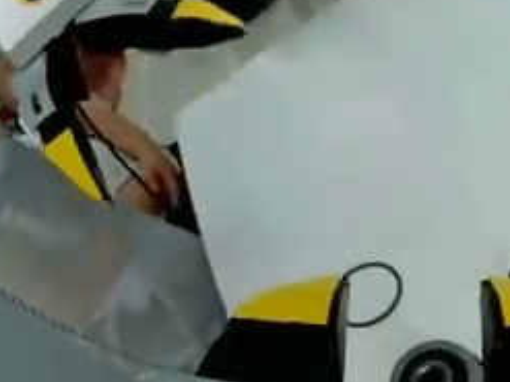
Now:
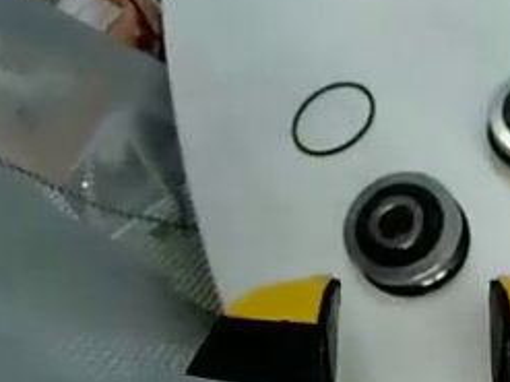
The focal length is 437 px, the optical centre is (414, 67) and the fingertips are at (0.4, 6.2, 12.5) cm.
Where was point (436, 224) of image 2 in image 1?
[463, 377]
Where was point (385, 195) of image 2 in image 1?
[420, 359]
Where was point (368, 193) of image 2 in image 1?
[406, 358]
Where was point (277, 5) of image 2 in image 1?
[301, 185]
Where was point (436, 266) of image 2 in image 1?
out of view
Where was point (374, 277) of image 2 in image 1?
out of view
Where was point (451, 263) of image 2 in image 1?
out of view
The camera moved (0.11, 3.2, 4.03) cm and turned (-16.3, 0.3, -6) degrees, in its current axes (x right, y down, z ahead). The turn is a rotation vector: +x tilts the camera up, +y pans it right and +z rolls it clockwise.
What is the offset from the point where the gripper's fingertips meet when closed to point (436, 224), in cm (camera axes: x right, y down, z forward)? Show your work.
Same point in image 1: (463, 377)
Lens distortion: too large to triangulate
Estimated depth ≈ 13.6 cm
Right of the camera ≈ 0.7 cm
Down from the camera ≈ 5.1 cm
From the fingertips = (right, down, depth) − fingertips = (0.7, 5.1, 13.6) − (0.4, 6.2, 12.5) = (0.3, -1.1, 1.1) cm
Between the fingers? maybe
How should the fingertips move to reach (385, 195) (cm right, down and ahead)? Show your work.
Same point in image 1: (420, 359)
Lens distortion: too large to triangulate
Estimated depth ≈ 14.9 cm
Right of the camera = (x − centre x) × depth ÷ focal length = (385 − 414) × 14.9 ÷ 437 = -1.0 cm
Down from the camera = (y − centre y) × depth ÷ focal length = (195 − 67) × 14.9 ÷ 437 = 4.4 cm
From the fingertips = (right, down, depth) − fingertips = (-1.0, 4.4, 14.9) − (0.4, 6.2, 12.5) = (-1.4, -1.8, 2.4) cm
Between the fingers? no
